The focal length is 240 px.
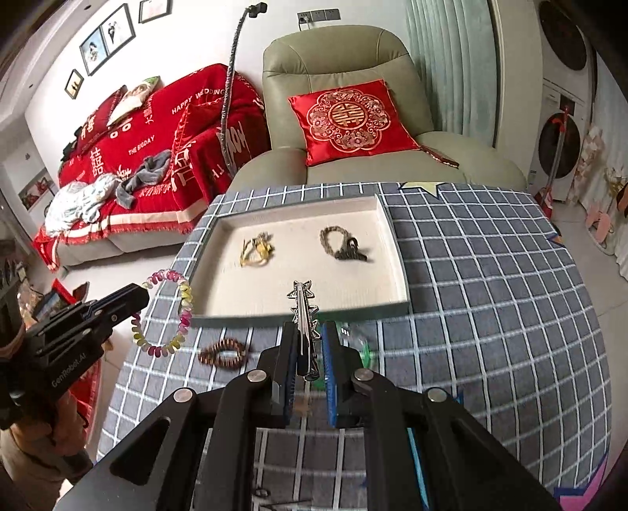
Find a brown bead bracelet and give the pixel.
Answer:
(224,352)

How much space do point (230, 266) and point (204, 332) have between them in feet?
0.375

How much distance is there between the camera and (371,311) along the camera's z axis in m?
0.252

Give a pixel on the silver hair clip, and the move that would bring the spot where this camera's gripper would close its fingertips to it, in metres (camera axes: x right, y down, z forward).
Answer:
[303, 311], offset (-0.003, -0.013, 0.004)

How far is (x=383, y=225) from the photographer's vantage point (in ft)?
1.161

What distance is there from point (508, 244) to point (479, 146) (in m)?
0.597

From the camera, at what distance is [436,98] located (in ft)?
2.851

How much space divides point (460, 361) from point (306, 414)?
0.175m

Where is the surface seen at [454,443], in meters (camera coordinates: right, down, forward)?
(0.037, 0.044, 0.040)

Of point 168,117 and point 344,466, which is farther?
point 168,117

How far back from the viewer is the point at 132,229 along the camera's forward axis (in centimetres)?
104.0

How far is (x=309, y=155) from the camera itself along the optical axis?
82.4 centimetres

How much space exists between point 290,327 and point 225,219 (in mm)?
361

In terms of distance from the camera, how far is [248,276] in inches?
13.75

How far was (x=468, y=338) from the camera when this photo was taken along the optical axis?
0.225m

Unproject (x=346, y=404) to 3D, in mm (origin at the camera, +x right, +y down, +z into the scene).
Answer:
(12, 41, 65)

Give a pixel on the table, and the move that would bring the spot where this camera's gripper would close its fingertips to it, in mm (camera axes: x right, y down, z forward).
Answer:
(491, 274), offset (257, -27, 139)

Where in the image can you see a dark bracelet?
(342,245)

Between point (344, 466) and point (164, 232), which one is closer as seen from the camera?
point (344, 466)

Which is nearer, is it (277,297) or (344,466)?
(344,466)

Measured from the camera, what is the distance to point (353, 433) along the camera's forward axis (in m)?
0.192
